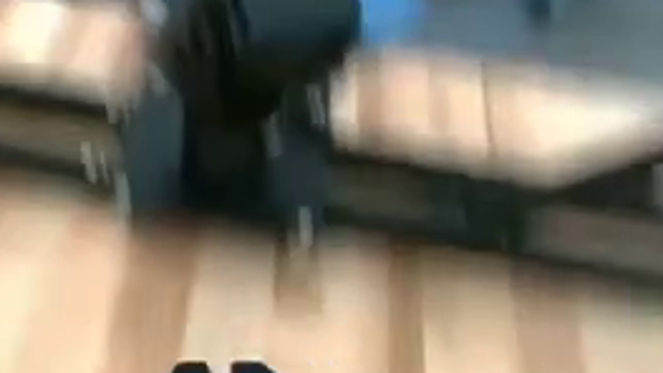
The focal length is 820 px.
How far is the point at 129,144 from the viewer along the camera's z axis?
48.6 cm

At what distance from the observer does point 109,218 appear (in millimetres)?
479

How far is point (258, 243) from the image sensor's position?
0.493m

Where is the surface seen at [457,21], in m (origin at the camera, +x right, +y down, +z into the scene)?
(0.282, -0.386, 2.086)

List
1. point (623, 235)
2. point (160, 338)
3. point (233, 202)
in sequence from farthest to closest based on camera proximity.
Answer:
point (623, 235) → point (233, 202) → point (160, 338)

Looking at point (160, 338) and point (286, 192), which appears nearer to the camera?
point (160, 338)

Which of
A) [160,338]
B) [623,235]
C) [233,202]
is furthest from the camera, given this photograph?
[623,235]

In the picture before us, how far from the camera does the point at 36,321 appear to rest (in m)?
0.417

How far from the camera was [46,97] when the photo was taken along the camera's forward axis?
1.678 feet

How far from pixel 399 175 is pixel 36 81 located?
0.797 ft

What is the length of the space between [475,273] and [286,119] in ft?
0.497

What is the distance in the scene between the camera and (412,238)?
516 millimetres

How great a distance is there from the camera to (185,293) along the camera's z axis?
45.4 cm

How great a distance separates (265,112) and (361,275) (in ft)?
0.395

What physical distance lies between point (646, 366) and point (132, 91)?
0.351 metres

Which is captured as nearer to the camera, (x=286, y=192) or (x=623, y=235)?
(x=286, y=192)

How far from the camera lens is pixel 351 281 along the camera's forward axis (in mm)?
490

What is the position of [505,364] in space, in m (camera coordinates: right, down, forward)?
(0.094, 0.099, 0.476)

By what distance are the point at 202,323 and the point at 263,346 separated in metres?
0.035

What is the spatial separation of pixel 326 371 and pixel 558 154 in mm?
256

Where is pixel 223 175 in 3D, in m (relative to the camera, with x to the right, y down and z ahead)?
(-0.064, -0.007, 0.476)

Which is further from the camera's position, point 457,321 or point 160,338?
point 457,321

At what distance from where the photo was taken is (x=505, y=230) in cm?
52.9
